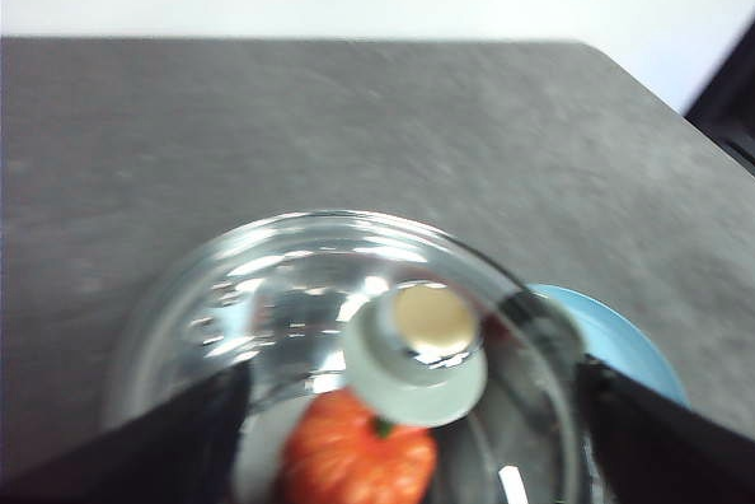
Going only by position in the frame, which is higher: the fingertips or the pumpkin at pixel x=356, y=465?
In the frame, the fingertips appear higher than the pumpkin at pixel x=356, y=465.
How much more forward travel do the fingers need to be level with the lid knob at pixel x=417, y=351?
About 89 millimetres.
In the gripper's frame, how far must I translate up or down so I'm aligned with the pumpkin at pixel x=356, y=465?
You'd move 114 millimetres down.
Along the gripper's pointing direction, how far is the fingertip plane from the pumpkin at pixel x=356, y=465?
About 106 millimetres.
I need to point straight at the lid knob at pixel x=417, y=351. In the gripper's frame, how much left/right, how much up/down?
1 millimetre right, 44 millimetres down.
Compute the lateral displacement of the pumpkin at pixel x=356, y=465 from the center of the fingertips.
28 millimetres left.
